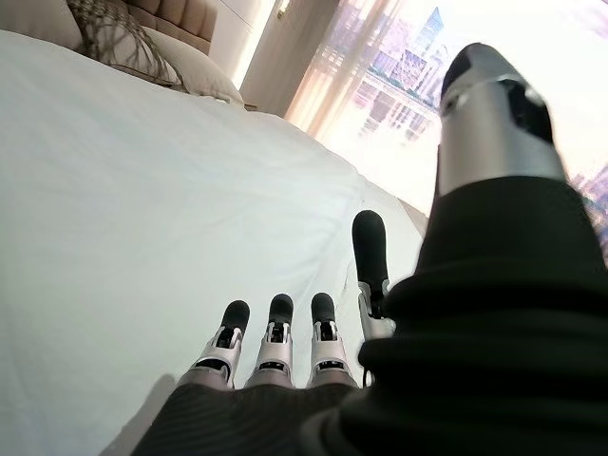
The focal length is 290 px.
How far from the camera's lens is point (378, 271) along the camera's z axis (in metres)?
0.11

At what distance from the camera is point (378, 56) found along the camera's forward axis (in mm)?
2531

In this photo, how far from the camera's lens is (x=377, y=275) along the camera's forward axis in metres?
0.11

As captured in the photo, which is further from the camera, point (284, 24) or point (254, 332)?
point (284, 24)

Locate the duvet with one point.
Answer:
(124,190)

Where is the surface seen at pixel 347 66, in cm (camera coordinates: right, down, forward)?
(38.7, -152.1, 265.1)

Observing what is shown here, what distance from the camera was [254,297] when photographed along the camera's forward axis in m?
0.31

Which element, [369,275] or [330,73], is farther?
[330,73]

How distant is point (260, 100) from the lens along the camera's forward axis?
9.653 feet

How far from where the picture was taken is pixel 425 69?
2457mm

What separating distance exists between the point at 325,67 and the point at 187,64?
1747 millimetres

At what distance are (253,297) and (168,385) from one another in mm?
109

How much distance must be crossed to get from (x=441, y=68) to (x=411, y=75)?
0.23 meters

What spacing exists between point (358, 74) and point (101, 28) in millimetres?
2215

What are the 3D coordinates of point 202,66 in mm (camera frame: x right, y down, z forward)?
(-504, -821, 1436)

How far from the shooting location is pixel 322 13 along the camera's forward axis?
8.114 ft

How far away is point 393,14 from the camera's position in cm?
234.9

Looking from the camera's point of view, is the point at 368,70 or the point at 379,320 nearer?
the point at 379,320
